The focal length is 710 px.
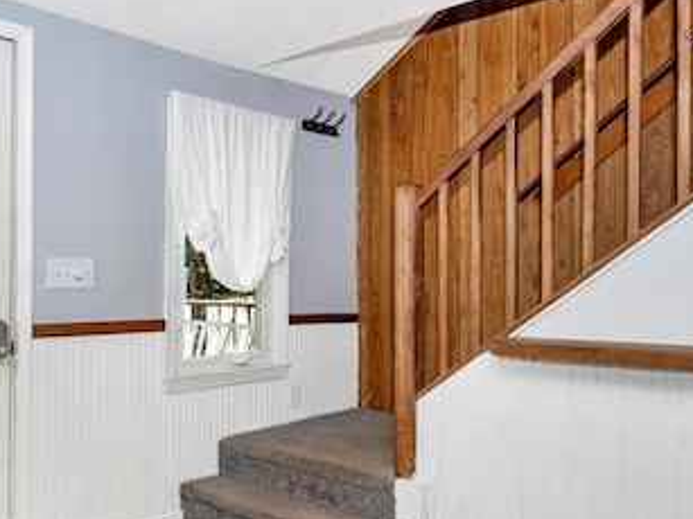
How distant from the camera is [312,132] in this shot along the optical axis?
4.27 meters

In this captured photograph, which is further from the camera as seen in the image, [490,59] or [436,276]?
[490,59]

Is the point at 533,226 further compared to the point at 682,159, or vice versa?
the point at 533,226

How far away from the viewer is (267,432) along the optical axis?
148 inches

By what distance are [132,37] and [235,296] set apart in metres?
1.45

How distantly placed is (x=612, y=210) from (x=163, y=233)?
2.02 m

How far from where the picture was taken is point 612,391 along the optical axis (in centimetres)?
261

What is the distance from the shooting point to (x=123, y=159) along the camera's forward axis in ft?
10.4

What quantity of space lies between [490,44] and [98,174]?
214 cm

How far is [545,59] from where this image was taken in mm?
3756

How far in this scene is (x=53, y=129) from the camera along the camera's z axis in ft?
9.42

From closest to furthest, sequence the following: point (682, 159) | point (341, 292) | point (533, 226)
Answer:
point (682, 159) < point (533, 226) < point (341, 292)

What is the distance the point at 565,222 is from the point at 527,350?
1.02 m

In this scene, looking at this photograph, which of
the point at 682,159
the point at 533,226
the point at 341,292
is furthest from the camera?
the point at 341,292

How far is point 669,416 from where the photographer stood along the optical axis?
2.51 metres

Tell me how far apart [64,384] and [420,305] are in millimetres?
1566

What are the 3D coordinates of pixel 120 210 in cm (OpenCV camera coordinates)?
(-104, -22, 314)

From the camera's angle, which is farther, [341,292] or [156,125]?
[341,292]

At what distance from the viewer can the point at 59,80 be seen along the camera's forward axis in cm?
291

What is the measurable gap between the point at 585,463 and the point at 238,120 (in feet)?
7.48

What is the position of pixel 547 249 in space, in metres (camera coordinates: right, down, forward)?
(0.71, -0.02, 2.79)

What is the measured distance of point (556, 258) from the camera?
3562 millimetres

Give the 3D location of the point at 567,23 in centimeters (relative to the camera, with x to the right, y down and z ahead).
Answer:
(99, -109, 367)
